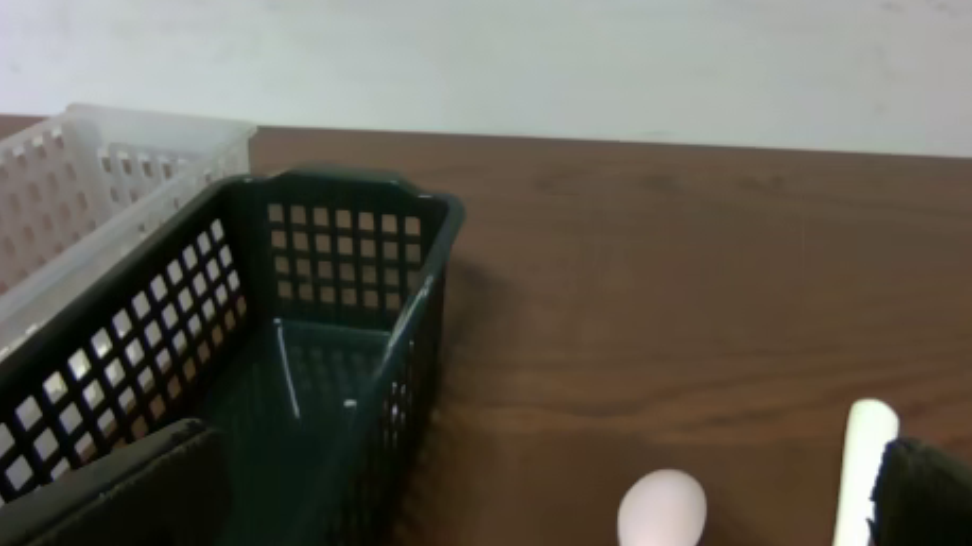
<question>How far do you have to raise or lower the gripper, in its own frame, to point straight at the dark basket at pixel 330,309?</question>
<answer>12.0 cm down</answer>
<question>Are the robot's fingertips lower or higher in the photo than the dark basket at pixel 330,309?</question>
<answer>Lower</answer>
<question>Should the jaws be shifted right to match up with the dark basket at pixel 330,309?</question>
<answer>No</answer>
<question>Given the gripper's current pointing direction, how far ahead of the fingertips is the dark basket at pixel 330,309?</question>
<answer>Roughly 24.7 cm</answer>
